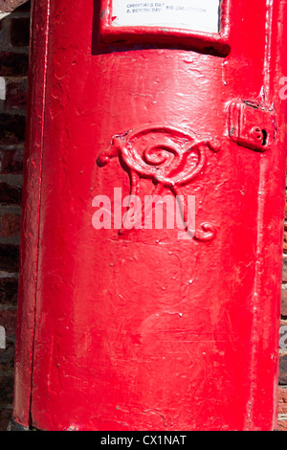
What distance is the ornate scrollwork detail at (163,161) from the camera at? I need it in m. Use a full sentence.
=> In camera coordinates, the ornate scrollwork detail at (163,161) has a depth of 1.271 m.
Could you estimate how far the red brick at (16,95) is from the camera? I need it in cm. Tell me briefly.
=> The depth of the red brick at (16,95) is 174.2 cm.
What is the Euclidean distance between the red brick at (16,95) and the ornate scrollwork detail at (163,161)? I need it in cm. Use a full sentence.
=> The real-world distance between the red brick at (16,95) and the ornate scrollwork detail at (163,161) is approximately 60.8 cm.
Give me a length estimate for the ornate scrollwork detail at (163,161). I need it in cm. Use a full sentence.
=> The longest side of the ornate scrollwork detail at (163,161) is approximately 23.4 cm.
